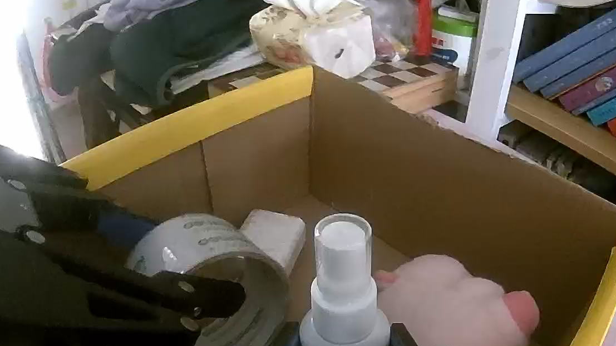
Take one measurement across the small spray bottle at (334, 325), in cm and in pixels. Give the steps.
True span ≈ 2.6 cm
Edge pixels: (302, 321), (389, 334)
Apparent span = √((389 - 302)² + (334 - 321)²) = 88 px
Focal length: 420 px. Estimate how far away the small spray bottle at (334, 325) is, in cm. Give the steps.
Depth = focal length × true span / apparent span = 420 × 2.6 / 88 = 12.4 cm
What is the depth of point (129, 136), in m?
0.205
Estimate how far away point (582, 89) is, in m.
0.418
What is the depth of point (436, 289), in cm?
20.2
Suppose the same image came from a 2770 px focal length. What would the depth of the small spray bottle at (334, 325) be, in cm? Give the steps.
Depth = focal length × true span / apparent span = 2770 × 2.6 / 88 = 81.8 cm
